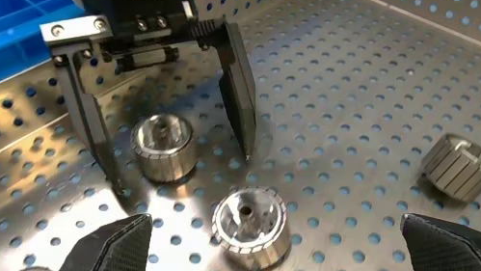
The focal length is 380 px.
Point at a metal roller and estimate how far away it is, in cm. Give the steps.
Pixel: (457, 166)
Opposite edges: (438, 189), (480, 147)
Span in pixels = sqrt((480 - 438)^2 + (189 - 147)^2) = 59 px
Physical span: about 3.2 cm
Distance from the camera = focal length * physical span / span in pixels = 380 * 3.2 / 59 = 20.6 cm
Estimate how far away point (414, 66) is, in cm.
29.3
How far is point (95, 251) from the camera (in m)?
0.07
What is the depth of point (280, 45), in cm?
30.5
